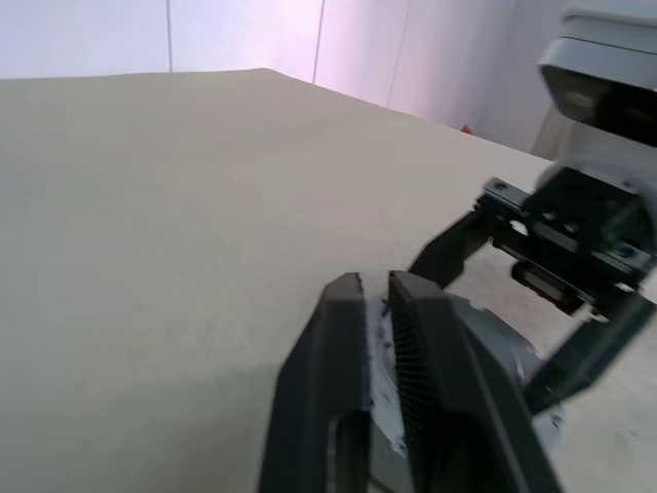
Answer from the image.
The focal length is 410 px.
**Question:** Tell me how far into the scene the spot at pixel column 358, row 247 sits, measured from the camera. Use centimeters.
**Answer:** roughly 28.8 cm

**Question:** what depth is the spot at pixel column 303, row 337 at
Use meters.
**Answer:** roughly 0.076 m

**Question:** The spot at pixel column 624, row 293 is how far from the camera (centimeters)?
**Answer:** roughly 15.1 cm

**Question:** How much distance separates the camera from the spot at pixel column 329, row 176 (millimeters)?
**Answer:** roughly 389 mm

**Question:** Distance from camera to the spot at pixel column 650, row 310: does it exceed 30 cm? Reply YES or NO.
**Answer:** NO

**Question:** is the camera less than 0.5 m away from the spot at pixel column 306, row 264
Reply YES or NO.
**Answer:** YES

